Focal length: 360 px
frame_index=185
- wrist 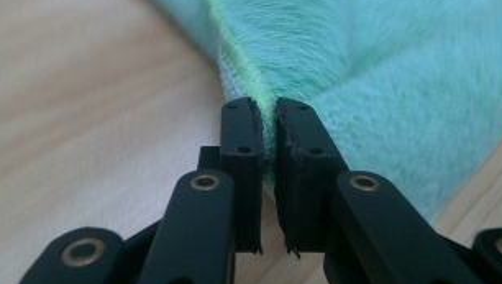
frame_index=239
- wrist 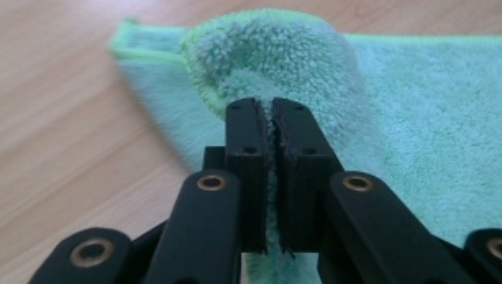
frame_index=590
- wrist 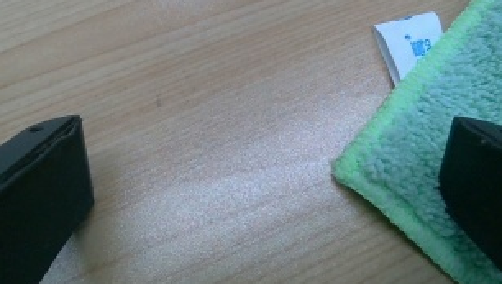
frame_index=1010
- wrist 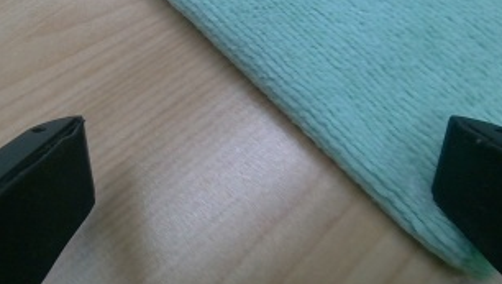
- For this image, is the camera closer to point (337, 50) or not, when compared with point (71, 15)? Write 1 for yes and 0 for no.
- 1
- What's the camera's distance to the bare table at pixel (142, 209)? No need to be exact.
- I'd estimate 10 centimetres.
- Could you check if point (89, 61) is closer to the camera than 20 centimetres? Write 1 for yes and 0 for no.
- 1
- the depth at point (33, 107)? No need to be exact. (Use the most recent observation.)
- Estimated at 11 centimetres.
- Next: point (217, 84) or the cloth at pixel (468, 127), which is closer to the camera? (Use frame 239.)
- point (217, 84)
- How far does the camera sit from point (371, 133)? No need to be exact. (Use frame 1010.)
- 9 centimetres.
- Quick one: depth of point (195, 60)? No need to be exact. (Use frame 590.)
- 11 centimetres or so.
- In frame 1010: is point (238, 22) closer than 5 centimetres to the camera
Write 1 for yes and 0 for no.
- 0
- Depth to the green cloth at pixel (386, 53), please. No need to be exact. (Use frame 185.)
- The camera is 15 centimetres from the green cloth at pixel (386, 53).
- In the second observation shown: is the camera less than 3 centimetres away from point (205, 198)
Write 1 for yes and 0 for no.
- 0
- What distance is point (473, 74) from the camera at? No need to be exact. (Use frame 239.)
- I'd say 19 centimetres.
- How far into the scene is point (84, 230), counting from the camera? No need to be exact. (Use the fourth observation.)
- The camera is 10 centimetres from point (84, 230).
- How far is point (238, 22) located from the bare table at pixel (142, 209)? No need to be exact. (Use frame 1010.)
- I'd say 7 centimetres.
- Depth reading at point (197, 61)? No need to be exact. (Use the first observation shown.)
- Looks like 15 centimetres.
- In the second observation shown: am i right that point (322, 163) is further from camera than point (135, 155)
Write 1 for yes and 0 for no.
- 0
